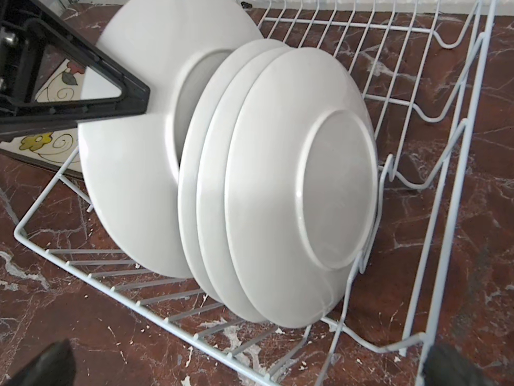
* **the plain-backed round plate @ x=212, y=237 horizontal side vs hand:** left
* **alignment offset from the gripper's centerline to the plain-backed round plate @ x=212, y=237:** left by 17mm; down by 56mm
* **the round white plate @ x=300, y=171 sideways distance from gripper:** right by 40mm
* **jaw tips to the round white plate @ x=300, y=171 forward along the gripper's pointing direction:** 142mm
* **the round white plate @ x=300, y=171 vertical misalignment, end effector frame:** down by 27mm
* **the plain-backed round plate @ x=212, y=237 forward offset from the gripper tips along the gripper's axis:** 116mm
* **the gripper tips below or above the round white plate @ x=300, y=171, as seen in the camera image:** below
